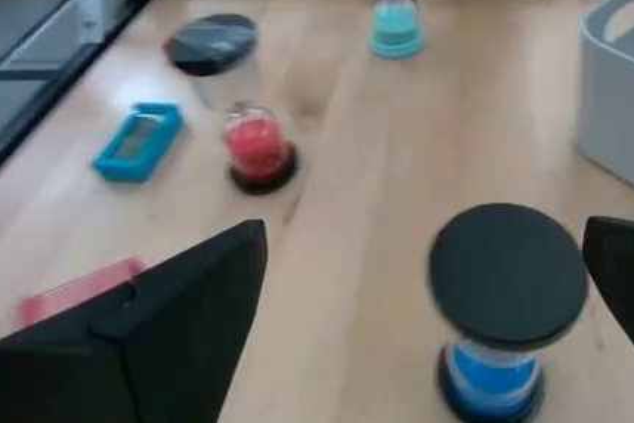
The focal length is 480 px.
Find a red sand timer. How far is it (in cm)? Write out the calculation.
Position in the image: (262, 153)
Endpoints: (260, 107), (260, 193)
Size in the image = 193 - 107 = 86 px
Real size ≈ 5.3 cm
Distance from the camera = focal length × real size / size in the image = 480 × 5.3 / 86 = 29.6 cm
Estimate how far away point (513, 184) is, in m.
0.283
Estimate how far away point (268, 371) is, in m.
0.225
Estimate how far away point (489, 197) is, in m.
0.279
